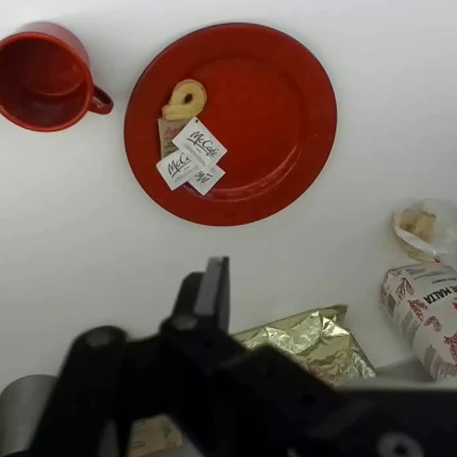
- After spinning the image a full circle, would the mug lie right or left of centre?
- left
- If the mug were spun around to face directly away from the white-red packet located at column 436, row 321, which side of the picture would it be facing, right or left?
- left
